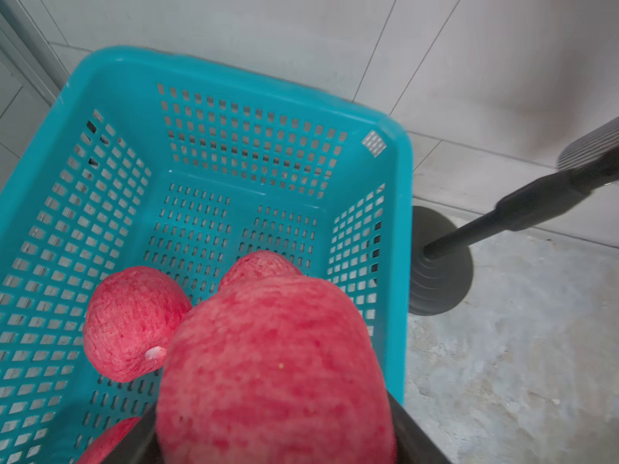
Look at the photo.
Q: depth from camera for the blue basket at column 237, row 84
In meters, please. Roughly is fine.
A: 0.20
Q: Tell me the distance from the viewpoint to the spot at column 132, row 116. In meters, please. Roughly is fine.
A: 0.21
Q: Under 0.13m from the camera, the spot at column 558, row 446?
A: no
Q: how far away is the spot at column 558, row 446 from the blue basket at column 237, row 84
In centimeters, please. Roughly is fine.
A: 42
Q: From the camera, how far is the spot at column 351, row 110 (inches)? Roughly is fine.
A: 8
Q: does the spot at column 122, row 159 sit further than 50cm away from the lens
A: no
